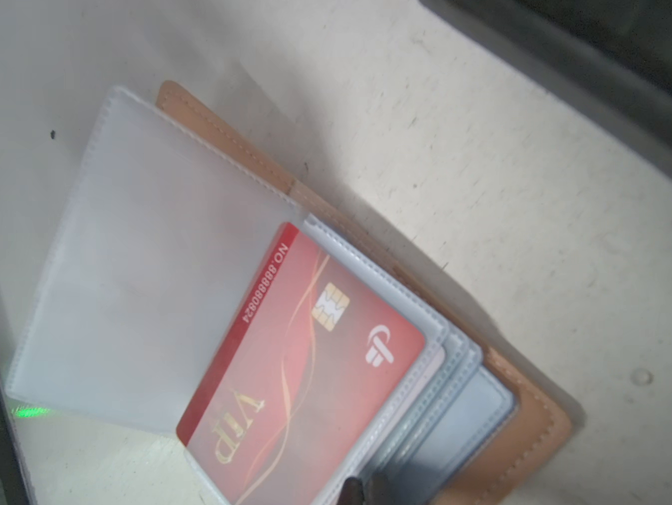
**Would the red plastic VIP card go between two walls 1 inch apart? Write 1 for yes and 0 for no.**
0

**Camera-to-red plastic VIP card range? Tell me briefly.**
Close to 4 inches.

